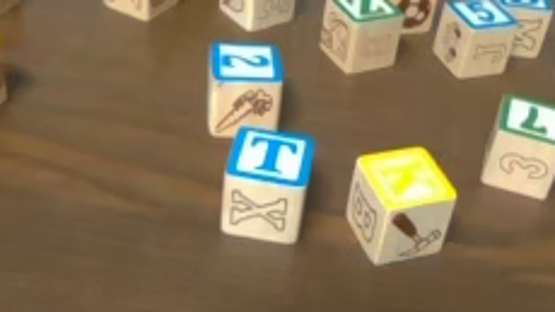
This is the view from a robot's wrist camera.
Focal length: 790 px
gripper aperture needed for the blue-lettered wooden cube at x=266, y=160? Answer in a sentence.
From the image, the width of the blue-lettered wooden cube at x=266, y=160 is estimated at 2.9 centimeters.
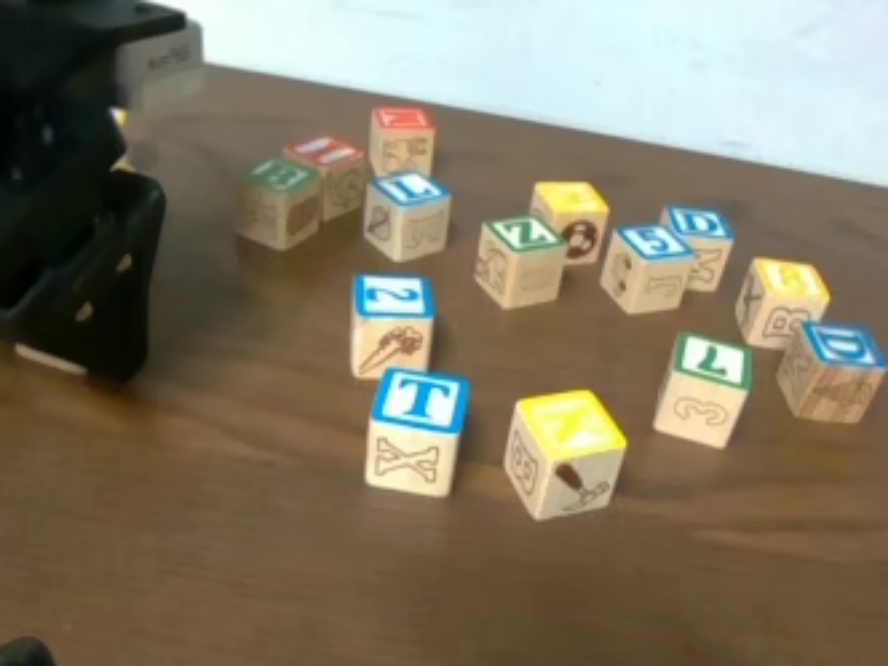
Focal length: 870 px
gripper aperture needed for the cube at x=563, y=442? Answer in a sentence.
From the image, the width of the cube at x=563, y=442 is estimated at 4.1 centimeters.
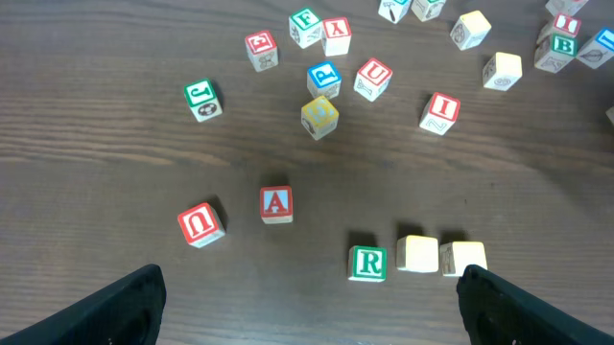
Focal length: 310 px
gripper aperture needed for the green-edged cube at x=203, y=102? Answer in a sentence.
From the image, the width of the green-edged cube at x=203, y=102 is estimated at 2.9 centimeters.
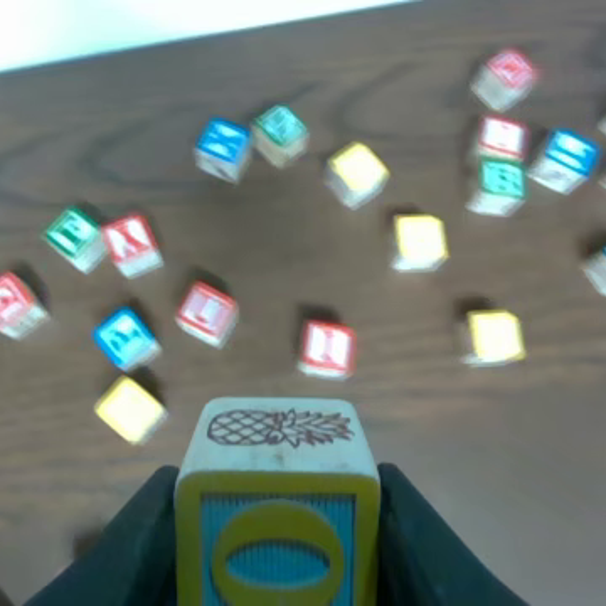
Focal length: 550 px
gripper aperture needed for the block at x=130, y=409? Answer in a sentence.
From the image, the width of the block at x=130, y=409 is estimated at 3.9 centimeters.
